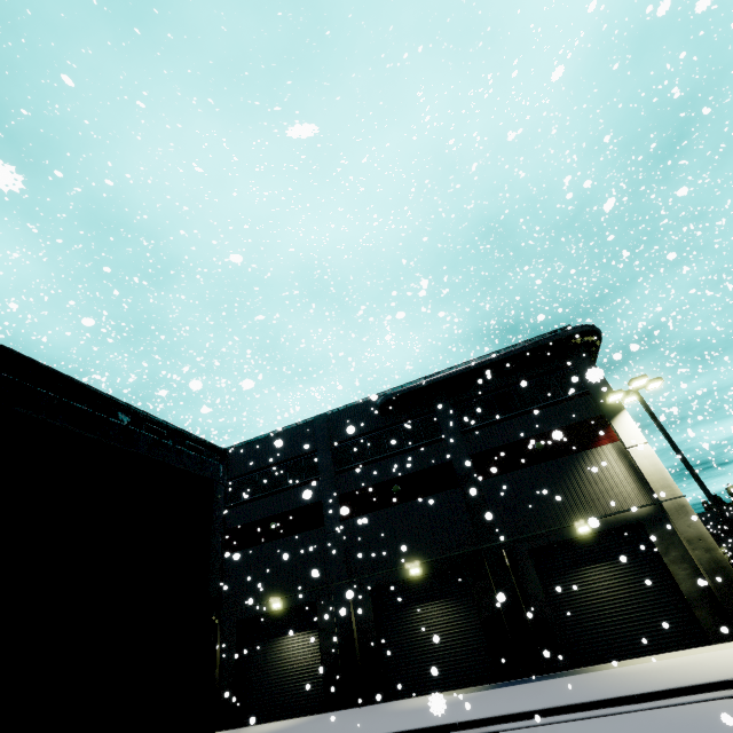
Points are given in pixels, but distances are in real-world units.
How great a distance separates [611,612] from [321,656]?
1329 centimetres

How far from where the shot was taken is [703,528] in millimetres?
15078

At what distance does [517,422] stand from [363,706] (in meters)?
15.1

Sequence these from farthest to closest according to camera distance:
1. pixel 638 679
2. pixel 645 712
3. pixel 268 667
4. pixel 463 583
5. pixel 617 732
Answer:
pixel 268 667 → pixel 463 583 → pixel 638 679 → pixel 645 712 → pixel 617 732

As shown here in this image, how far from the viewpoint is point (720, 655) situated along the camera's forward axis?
11867mm

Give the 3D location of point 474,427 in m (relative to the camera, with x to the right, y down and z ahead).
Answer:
(6.14, 3.48, 20.80)

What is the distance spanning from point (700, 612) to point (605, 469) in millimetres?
5871

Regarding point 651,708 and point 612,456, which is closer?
point 651,708

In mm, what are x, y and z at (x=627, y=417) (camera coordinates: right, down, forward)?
(12864, 2516, 18094)

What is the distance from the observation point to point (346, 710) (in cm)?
1614

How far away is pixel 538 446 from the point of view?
18.9 meters

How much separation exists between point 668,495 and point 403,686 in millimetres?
14487

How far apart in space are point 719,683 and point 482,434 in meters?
12.1

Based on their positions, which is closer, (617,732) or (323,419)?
(617,732)

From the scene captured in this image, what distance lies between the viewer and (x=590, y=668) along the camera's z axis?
1405 centimetres

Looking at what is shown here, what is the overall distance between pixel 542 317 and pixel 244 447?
2263 centimetres

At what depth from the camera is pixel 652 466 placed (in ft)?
54.9

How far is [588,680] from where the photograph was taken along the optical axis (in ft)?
40.5

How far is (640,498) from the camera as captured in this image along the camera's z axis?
16484 millimetres

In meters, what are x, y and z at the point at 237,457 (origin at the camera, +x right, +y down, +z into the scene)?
(-9.09, 6.42, 25.84)

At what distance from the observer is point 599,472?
1755cm

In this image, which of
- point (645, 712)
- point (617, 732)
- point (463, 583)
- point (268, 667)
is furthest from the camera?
point (268, 667)

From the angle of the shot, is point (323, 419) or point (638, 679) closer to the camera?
point (638, 679)
